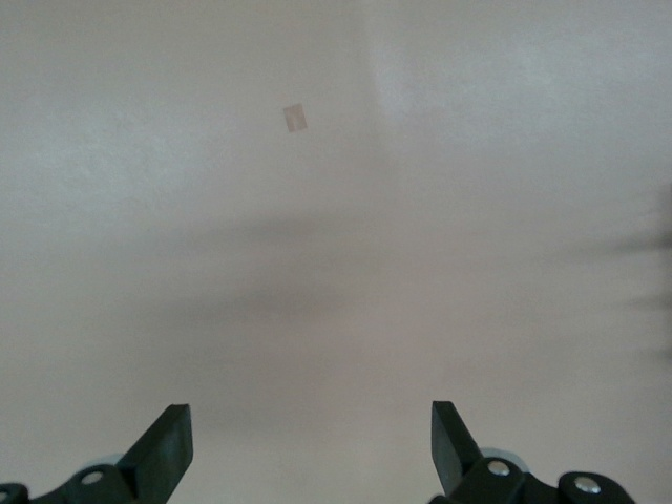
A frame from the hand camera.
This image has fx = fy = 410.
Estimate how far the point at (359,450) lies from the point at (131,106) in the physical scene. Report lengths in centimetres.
57.1 centimetres

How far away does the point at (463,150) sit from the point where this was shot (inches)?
18.9 inches

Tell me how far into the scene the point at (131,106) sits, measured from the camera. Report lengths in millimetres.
517 millimetres

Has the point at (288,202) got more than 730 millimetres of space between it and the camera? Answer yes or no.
No

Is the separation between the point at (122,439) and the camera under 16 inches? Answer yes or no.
No

